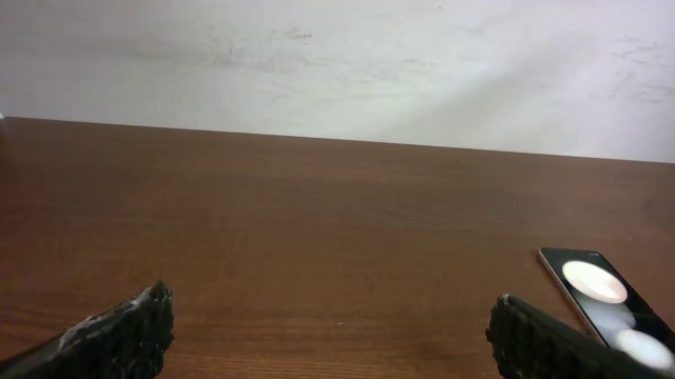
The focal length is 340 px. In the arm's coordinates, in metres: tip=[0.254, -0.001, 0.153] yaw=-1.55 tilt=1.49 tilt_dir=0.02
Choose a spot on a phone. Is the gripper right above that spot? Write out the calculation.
Phone: pixel (624, 324)
Where the gripper would land: below the picture
Error right in the picture ≈ 0.269 m
Error up in the picture ≈ 0.136 m
Picture right, in the arm's axes = (cos(yaw), sin(yaw)) = (cos(-1.55), sin(-1.55)) = (0.021, -1.000)
Picture up, in the arm's axes = (-sin(yaw), cos(yaw)) = (1.000, 0.021)
Move = error right × picture right + error up × picture up = 0.269 × (0.021, -1.000) + 0.136 × (1.000, 0.021) = (0.142, -0.266) m
Goal = tip + move = (0.254, -0.001) + (0.142, -0.266) = (0.396, -0.267) m
Distance to move = √(0.142² + (-0.266)²) = 0.302 m
Lined up (within 0.02 m)? 0.302 ≥ 0.02, so no
